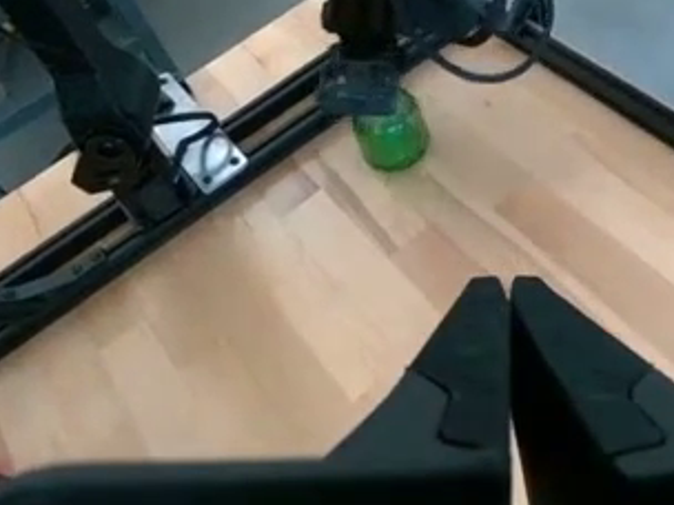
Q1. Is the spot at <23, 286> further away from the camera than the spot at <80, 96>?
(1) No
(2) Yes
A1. 2

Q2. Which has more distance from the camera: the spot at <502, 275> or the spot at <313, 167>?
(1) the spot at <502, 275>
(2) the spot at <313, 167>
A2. 2

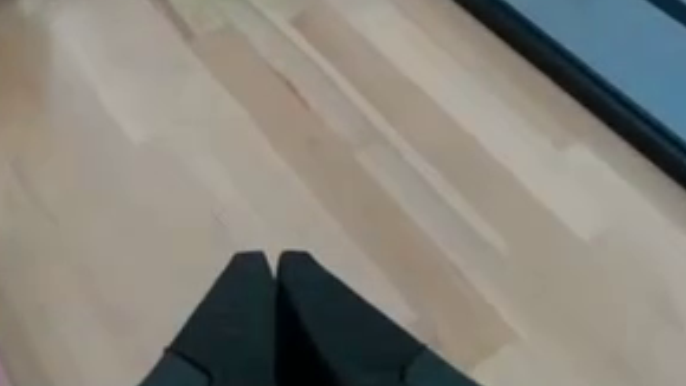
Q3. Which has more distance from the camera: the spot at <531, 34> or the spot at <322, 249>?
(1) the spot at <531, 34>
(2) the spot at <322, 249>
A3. 1

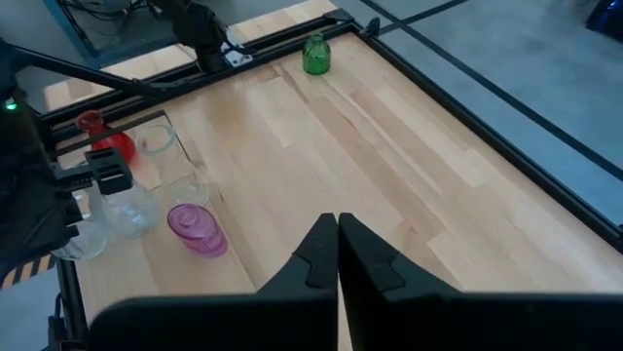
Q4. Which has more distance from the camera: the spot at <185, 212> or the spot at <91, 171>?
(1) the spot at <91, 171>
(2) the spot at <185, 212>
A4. 2

